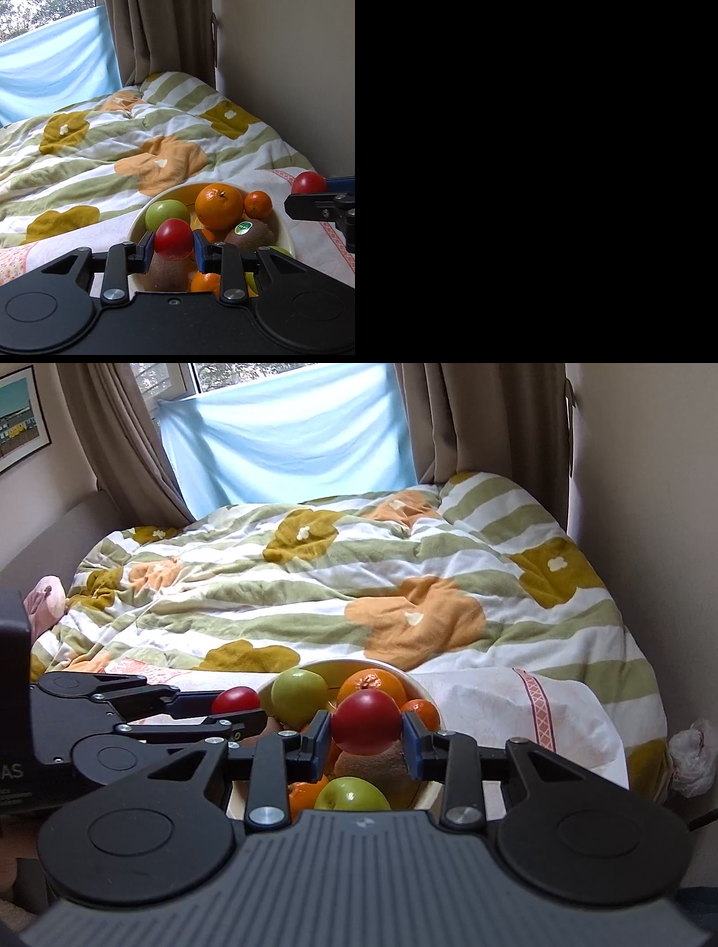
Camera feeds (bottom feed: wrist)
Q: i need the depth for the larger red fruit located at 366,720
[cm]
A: Depth: 13.1 cm.
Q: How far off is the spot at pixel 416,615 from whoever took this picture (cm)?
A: Maybe 66.2 cm.
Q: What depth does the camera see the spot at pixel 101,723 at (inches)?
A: Around 4.9 in.
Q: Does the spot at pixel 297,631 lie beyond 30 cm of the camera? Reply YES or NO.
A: YES.
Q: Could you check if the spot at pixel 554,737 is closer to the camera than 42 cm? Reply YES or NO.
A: YES.
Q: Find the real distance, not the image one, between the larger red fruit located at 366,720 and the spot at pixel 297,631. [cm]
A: Just about 57.4 cm.
